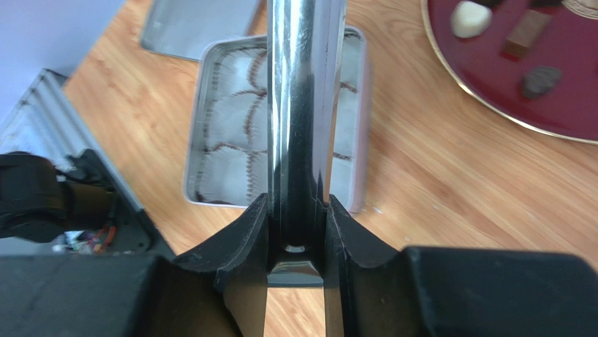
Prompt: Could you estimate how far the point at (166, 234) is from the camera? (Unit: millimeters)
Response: ~389 millimetres

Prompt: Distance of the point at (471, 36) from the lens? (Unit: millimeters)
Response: ~290 millimetres

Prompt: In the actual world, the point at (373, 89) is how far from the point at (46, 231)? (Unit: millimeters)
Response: ~387 millimetres

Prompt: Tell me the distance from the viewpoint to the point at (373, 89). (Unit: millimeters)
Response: ~323 millimetres

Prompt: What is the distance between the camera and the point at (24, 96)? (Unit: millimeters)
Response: ~546 millimetres

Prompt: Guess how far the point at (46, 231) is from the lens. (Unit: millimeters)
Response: ~326 millimetres

